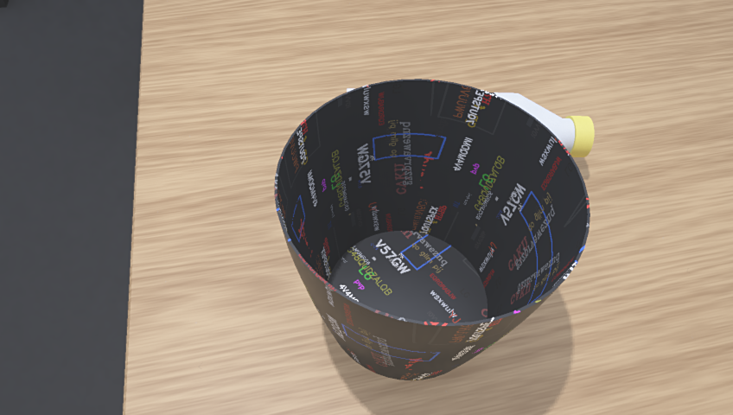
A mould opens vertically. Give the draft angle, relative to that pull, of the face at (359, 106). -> 5 degrees
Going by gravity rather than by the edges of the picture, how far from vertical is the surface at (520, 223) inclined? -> 10 degrees
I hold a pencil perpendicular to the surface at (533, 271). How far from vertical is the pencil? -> 80 degrees
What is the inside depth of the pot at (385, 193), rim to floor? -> 115 millimeters
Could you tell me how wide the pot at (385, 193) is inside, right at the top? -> 140 millimeters
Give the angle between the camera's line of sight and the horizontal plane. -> 53 degrees
